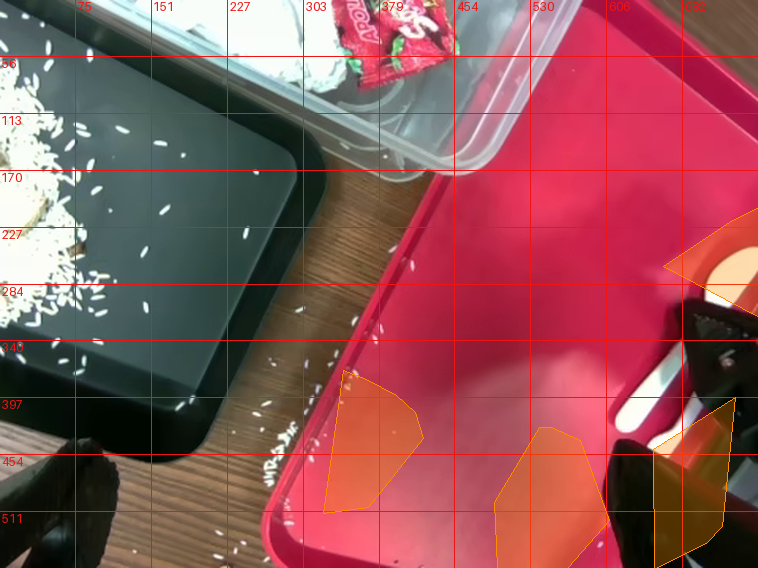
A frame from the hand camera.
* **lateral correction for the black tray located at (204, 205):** Left.
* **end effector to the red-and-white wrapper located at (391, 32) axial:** 18.1 centimetres.
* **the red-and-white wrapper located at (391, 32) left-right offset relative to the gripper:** 1.4 centimetres to the right.
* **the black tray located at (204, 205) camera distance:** 27.1 centimetres.
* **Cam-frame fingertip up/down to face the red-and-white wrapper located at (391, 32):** Up.
